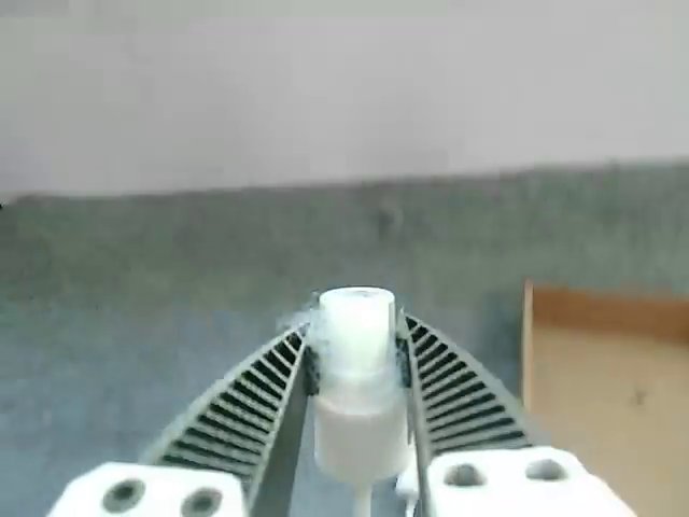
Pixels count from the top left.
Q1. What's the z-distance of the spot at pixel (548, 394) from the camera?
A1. roughly 0.358 m

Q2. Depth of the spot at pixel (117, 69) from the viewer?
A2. roughly 0.471 m

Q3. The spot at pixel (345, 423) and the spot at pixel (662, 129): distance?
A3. roughly 0.495 m

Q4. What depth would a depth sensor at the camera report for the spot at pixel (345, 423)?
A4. roughly 0.121 m

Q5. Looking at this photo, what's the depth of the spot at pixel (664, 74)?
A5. roughly 0.433 m

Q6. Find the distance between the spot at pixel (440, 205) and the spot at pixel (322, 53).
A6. roughly 0.187 m

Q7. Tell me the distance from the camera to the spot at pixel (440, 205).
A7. roughly 0.501 m

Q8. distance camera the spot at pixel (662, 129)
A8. roughly 0.472 m

